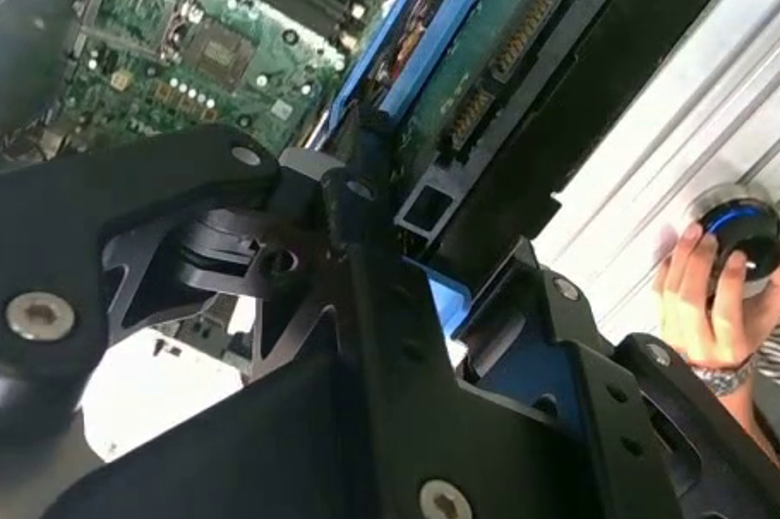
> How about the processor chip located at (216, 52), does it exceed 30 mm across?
Yes.
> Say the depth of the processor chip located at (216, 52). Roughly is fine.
480 mm.
